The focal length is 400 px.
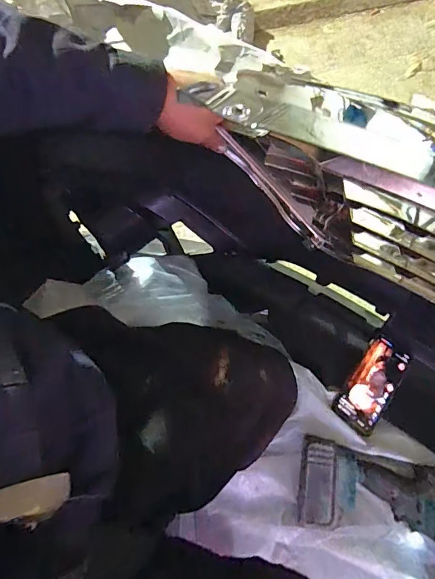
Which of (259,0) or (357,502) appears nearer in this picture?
(357,502)

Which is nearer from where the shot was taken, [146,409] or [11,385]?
[11,385]

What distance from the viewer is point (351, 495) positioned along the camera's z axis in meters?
0.668

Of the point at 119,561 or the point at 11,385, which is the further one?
the point at 119,561

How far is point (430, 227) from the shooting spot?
40.6 cm

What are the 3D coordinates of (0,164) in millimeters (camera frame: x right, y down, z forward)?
(-302, -184, 590)

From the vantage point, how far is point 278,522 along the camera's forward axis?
692mm

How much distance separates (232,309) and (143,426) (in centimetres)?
35.1

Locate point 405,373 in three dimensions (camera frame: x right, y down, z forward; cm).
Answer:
(33.8, 14.4, 72.6)

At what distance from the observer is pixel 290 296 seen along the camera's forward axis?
782 mm

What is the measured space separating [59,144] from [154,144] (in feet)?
0.421

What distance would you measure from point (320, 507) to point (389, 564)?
126 mm

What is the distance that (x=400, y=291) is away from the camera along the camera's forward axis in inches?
26.19

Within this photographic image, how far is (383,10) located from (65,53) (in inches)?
45.77

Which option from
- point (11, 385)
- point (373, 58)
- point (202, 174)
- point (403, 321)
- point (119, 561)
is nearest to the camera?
point (11, 385)

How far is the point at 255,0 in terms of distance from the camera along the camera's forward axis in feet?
3.601

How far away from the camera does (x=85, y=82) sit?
1.241 feet

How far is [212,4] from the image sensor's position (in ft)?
3.558

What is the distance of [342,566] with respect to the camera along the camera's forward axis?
663 millimetres

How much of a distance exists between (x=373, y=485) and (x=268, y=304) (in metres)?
0.330

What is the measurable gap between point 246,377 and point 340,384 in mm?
210

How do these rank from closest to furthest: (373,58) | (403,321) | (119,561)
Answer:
(119,561) → (403,321) → (373,58)

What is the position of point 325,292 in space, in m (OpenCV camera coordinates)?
(0.209, 0.002, 0.760)
